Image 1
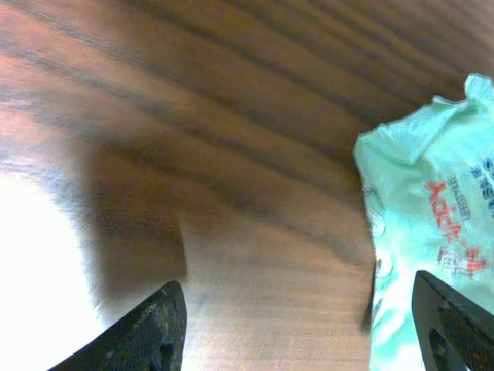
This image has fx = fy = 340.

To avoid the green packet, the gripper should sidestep left.
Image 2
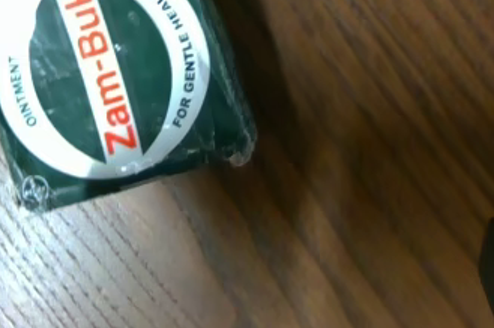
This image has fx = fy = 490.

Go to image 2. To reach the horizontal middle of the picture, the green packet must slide right.
